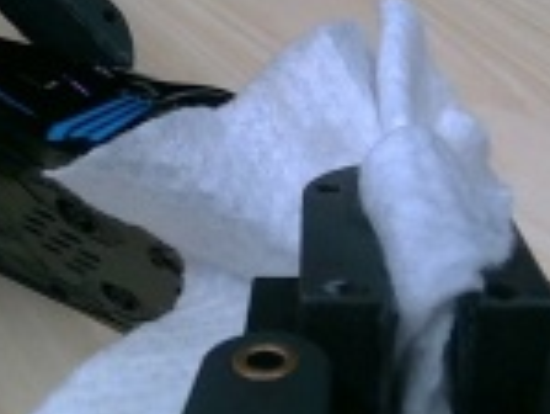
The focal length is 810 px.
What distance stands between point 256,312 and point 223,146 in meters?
0.036

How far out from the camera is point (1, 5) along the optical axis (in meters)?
0.171

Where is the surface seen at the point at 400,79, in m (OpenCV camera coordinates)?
(0.017, -0.017, 0.105)

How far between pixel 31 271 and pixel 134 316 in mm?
30

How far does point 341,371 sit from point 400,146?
3.1 cm

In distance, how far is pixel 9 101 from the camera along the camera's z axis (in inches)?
5.78

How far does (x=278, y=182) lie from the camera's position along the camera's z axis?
112 millimetres

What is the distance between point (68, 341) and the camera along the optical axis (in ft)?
0.612

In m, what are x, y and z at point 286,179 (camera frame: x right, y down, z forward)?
(0.002, -0.004, 0.112)

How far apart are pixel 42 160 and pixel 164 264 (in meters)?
0.028

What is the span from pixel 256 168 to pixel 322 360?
4.9cm

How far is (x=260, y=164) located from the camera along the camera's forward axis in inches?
4.50

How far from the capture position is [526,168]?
8.11 inches

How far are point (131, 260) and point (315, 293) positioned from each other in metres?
0.082

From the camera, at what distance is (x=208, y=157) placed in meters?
0.117

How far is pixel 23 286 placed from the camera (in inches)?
7.80

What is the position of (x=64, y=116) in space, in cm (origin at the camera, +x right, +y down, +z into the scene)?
(-3.6, -1.6, 14.0)

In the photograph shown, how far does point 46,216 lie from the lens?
15.9 centimetres
